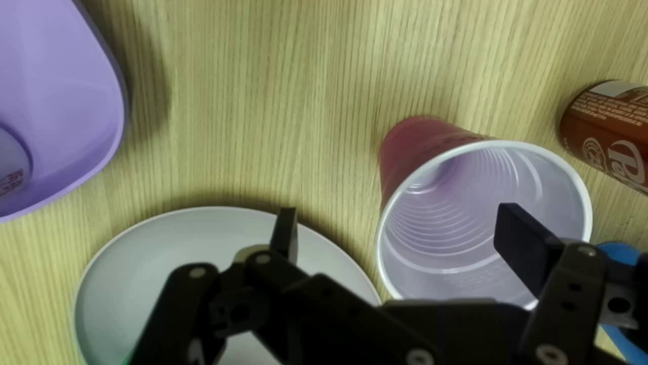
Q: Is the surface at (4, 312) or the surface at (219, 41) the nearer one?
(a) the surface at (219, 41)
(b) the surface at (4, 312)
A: a
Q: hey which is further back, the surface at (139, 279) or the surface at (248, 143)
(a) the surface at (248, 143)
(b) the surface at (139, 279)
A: b
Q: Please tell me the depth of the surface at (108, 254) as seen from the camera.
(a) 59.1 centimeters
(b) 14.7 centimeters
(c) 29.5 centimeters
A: c
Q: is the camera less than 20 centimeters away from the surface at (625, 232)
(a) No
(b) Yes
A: a
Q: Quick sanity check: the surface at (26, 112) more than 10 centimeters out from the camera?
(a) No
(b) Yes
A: b
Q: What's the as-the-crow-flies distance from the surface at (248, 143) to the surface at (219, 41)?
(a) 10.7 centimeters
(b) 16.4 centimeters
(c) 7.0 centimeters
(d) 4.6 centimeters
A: c
